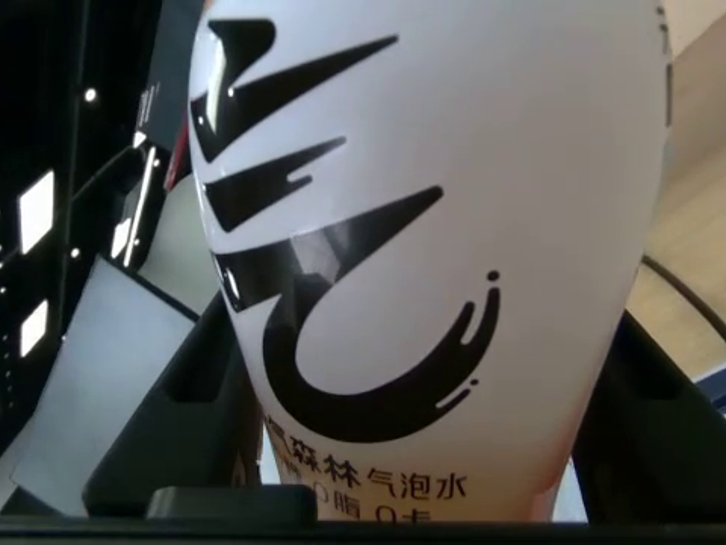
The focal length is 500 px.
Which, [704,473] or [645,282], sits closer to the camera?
[704,473]

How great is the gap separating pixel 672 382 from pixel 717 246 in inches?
10.33

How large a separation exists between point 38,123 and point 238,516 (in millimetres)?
4144

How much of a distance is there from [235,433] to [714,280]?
29.9cm

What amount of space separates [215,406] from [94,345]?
0.64 meters

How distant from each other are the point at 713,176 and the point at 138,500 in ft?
1.23

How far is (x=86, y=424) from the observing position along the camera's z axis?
27.19 inches

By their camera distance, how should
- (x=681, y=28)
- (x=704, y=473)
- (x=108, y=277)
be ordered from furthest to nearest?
(x=108, y=277)
(x=681, y=28)
(x=704, y=473)

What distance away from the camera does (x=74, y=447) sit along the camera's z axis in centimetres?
71.1

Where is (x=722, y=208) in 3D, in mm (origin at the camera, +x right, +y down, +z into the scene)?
(219, -39, 301)

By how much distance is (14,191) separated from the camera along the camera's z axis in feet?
11.59

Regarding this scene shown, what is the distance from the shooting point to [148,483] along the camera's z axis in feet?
0.21

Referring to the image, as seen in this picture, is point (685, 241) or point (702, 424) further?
point (685, 241)

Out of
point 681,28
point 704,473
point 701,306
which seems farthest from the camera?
point 681,28

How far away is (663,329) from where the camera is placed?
0.955 ft

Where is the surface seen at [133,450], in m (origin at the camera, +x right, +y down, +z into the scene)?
(-0.032, 0.025, 0.070)

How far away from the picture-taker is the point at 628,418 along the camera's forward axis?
76 millimetres

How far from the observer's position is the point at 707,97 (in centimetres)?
37.1

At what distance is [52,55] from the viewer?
3.22 metres

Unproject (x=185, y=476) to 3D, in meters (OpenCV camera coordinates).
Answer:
(-0.024, 0.027, 0.066)

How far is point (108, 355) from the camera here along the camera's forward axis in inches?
24.95

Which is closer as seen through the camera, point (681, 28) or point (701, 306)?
point (701, 306)

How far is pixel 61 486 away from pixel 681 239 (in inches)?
33.50
